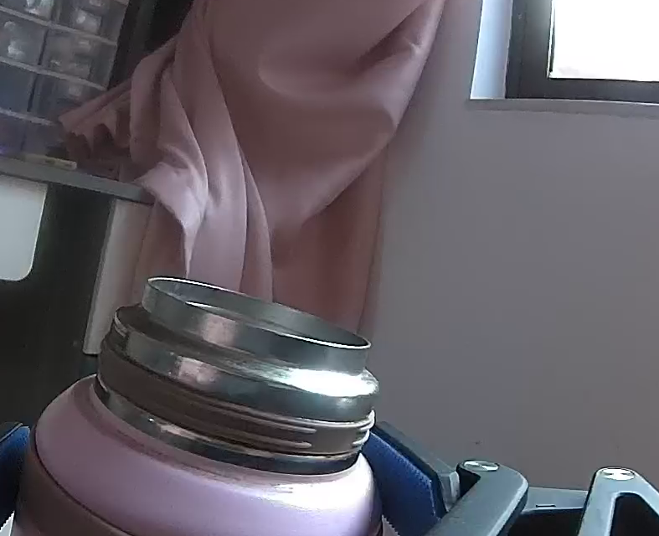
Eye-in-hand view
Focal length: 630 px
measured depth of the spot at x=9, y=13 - 88.4 cm
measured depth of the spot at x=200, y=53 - 99.6 cm
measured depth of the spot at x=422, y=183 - 95.3 cm
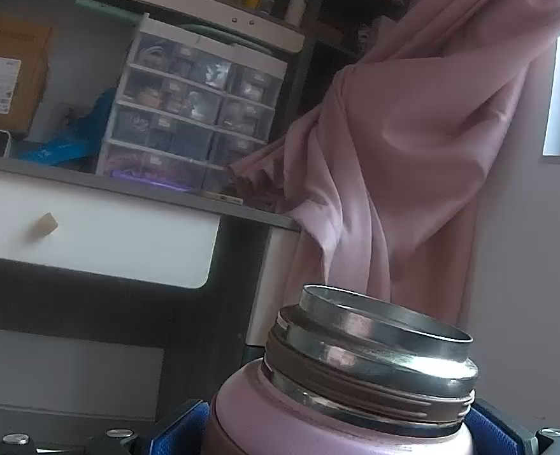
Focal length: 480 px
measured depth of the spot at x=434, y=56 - 98.1 cm
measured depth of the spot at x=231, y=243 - 88.1 cm
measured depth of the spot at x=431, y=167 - 89.2 cm
